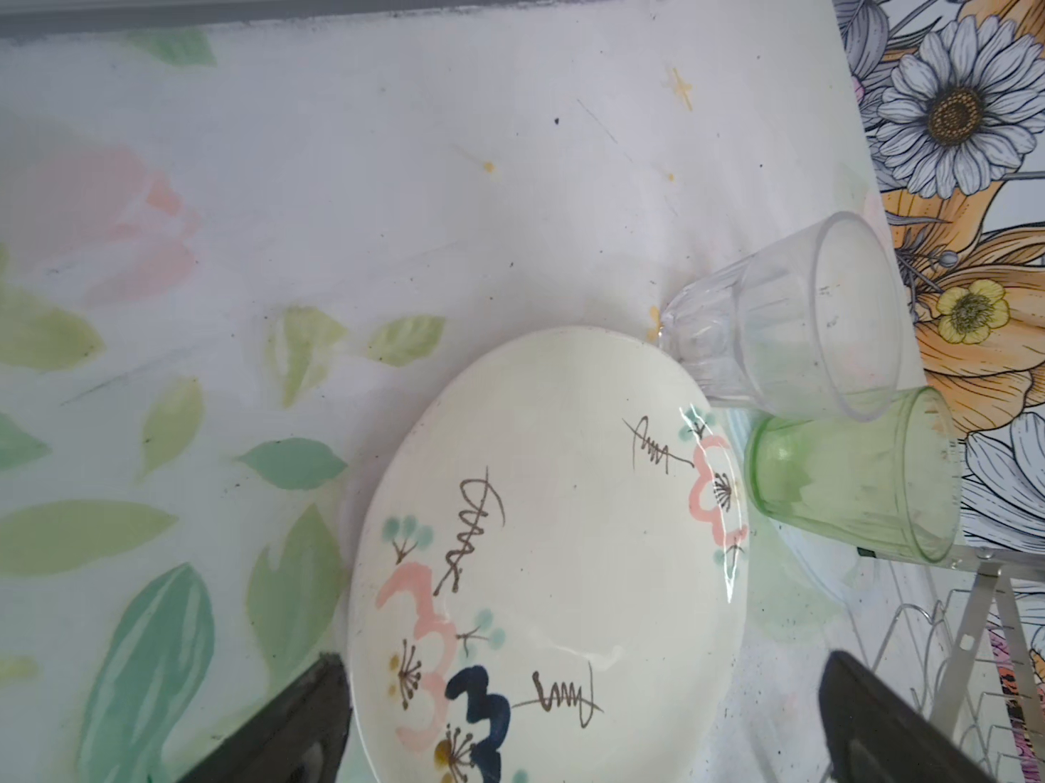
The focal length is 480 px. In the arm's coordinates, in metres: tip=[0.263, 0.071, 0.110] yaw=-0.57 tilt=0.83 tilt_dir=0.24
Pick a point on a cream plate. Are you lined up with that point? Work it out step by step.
Cream plate: at (550, 577)
Spot straight below the gripper: (420, 590)
Offset right in the picture: about 0.058 m
Offset up in the picture: about -0.004 m
Picture right, in the arm's axes = (cos(yaw), sin(yaw)) = (cos(-0.57), sin(-0.57)) = (0.842, -0.540)
Picture up, in the arm's axes = (-sin(yaw), cos(yaw)) = (0.540, 0.842)
Move = offset right * picture right + offset up * picture up = 0.058 * (0.842, -0.540) + (-0.004) * (0.540, 0.842) = (0.047, -0.035) m
Target = tip + move = (0.263, 0.071) + (0.047, -0.035) = (0.310, 0.036) m
Distance to move = sqrt(0.047^2 + (-0.035)^2) = 0.059 m
Lined up (within 0.02 m)? 0.059 >= 0.02, so no
